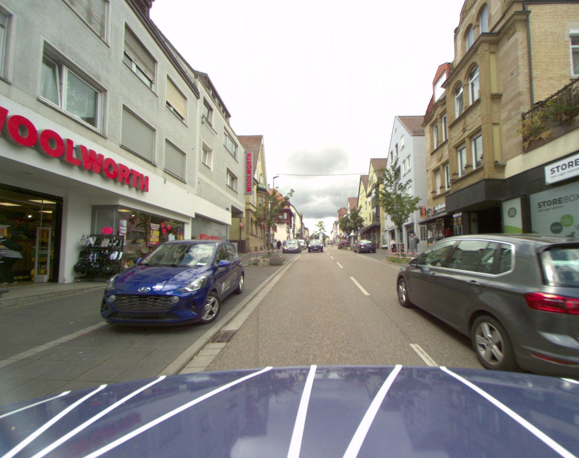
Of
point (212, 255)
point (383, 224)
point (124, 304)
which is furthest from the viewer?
point (383, 224)

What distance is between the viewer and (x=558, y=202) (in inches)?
322

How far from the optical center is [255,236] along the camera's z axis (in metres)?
28.5

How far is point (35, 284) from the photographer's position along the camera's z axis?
26.7ft

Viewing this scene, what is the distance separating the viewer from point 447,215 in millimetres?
14952

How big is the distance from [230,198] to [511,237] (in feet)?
56.5

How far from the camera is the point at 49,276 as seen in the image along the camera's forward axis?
8.38m

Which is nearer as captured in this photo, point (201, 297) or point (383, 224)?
point (201, 297)

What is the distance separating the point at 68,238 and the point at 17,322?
152 inches

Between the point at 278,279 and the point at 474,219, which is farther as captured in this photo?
the point at 474,219

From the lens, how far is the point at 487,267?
10.2 ft

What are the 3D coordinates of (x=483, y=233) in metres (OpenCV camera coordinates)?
(11.31, 0.28, 13.58)

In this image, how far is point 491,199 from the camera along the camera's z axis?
10709 mm

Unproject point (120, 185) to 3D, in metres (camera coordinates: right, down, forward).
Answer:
(-5.31, -1.36, 8.65)

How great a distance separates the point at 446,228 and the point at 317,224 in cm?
4954

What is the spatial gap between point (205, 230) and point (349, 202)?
58264mm

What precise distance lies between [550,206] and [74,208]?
16.5 metres

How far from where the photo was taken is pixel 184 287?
170 inches

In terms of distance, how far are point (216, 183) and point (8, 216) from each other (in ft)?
31.8

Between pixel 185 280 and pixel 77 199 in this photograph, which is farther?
pixel 77 199

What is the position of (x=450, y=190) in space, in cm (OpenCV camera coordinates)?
(1057, -249, 1558)

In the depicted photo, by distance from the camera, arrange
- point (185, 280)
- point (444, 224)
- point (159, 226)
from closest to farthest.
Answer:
point (185, 280) → point (159, 226) → point (444, 224)

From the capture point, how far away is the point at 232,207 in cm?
2035
